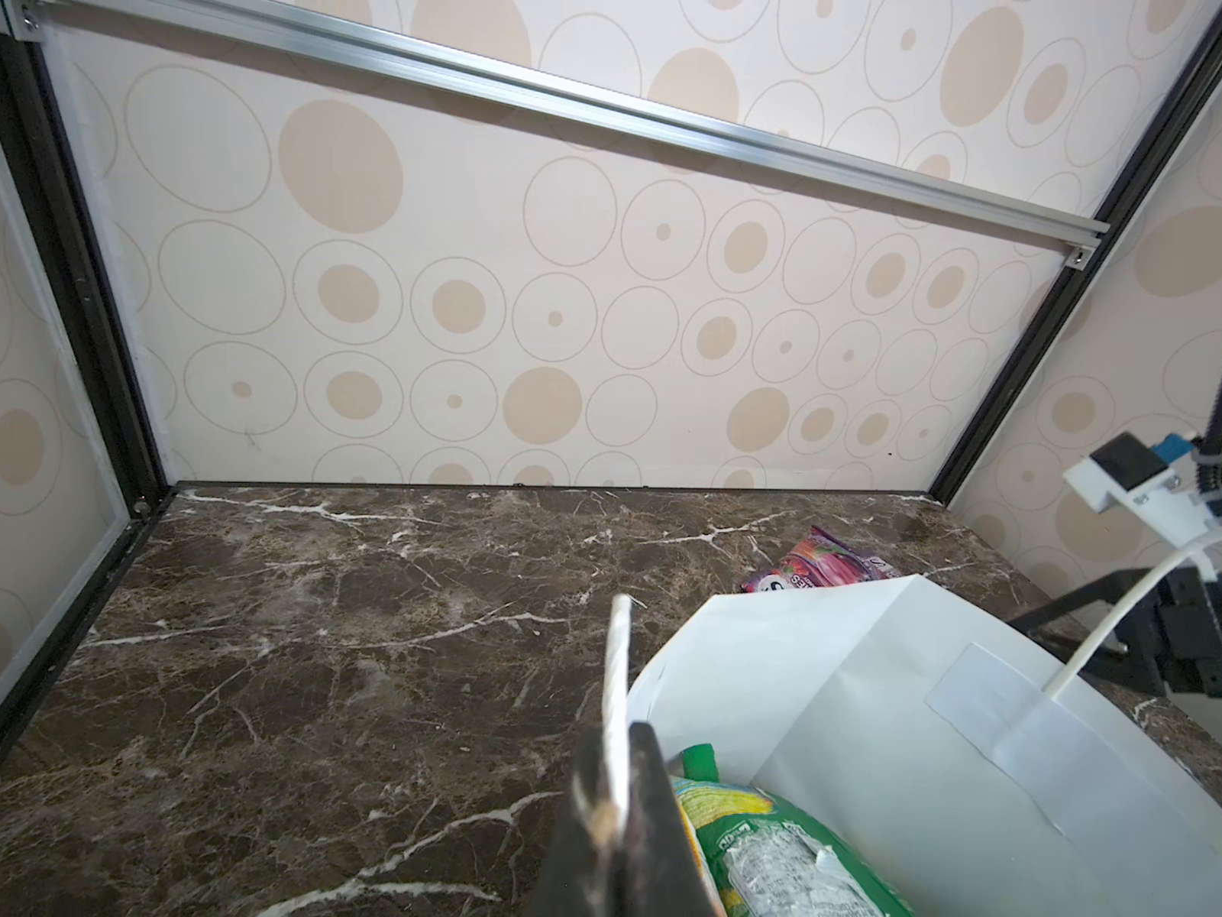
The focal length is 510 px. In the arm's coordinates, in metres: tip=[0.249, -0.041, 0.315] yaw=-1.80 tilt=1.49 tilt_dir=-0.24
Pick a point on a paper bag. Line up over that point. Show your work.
Paper bag: at (863, 698)
Spot straight below the gripper: (611, 754)
Offset right in the image ≈ 0.162 m
Offset up in the image ≈ 0.115 m
Image right, in the arm's axes = (cos(yaw), sin(yaw)) = (cos(-1.80), sin(-1.80)) = (-0.227, -0.974)
Image up, in the arm's axes = (-sin(yaw), cos(yaw)) = (0.974, -0.227)
Move = offset right × image right + offset up × image up = 0.162 × (-0.227, -0.974) + 0.115 × (0.974, -0.227) = (0.075, -0.184) m
Goal = tip + move = (0.249, -0.041) + (0.075, -0.184) = (0.324, -0.225) m
Distance to move = √(0.075² + (-0.184)²) = 0.199 m
Lined up before moving (within 0.02 m)? 0.199 ≥ 0.02, so no
